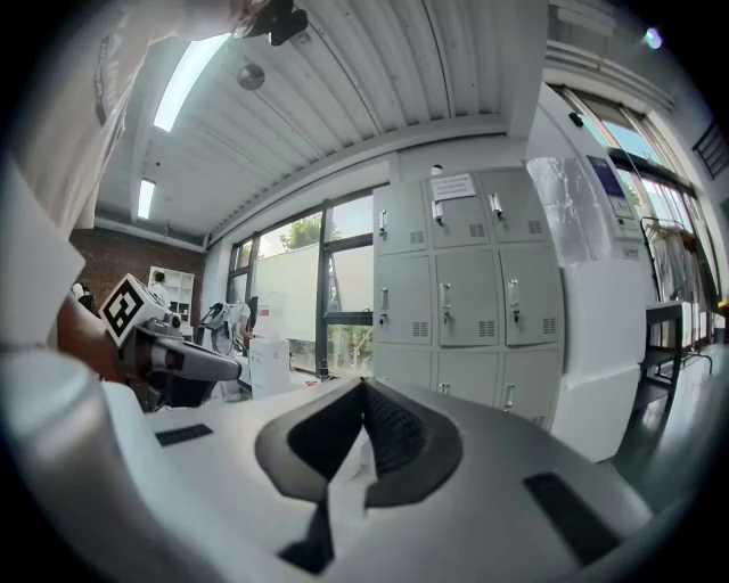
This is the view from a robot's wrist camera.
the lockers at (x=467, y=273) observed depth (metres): 0.7
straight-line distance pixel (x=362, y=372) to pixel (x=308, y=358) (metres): 0.7
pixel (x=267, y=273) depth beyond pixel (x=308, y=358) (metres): 0.5
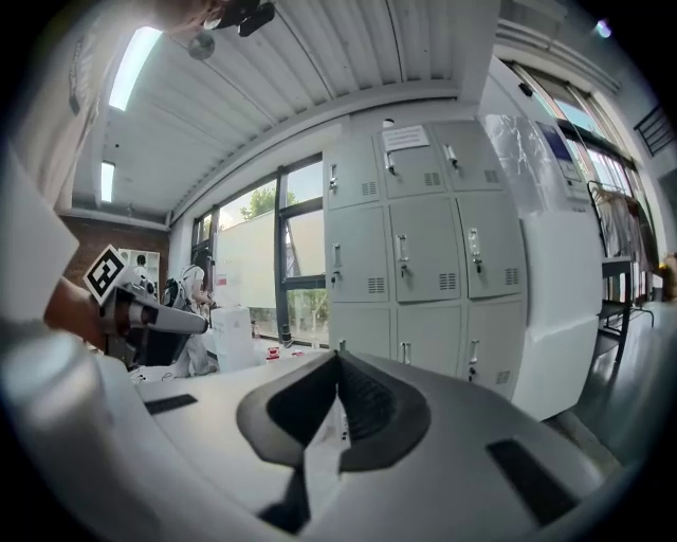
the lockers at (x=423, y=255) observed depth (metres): 0.6
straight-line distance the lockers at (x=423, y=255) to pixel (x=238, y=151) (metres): 2.6
